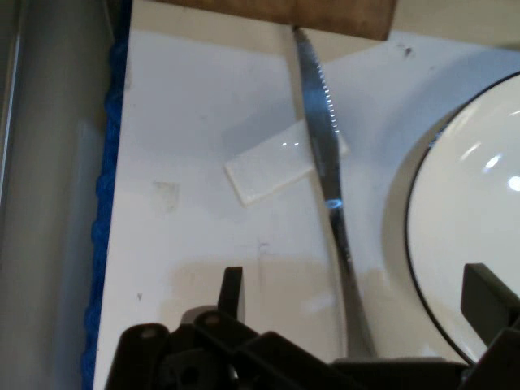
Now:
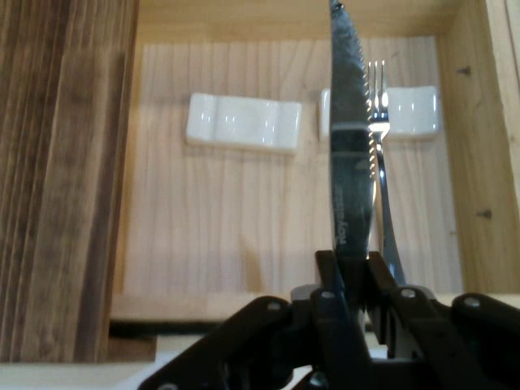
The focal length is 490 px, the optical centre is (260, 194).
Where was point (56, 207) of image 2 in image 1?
out of view
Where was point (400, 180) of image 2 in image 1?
out of view
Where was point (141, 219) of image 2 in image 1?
out of view
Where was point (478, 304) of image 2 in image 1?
on the gripper
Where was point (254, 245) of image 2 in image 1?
out of view
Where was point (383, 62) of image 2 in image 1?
out of view
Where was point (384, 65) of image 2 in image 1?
out of view
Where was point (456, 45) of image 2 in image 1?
out of view
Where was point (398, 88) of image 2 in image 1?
out of view
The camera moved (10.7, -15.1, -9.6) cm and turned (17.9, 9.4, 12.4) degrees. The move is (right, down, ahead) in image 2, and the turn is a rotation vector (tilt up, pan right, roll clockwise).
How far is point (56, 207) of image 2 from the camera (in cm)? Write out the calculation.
Same point in image 1: out of view, so can't triangulate
Estimated depth ≈ 33.2 cm
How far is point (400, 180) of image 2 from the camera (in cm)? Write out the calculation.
Same point in image 1: out of view, so can't triangulate
Estimated depth ≈ 44.1 cm
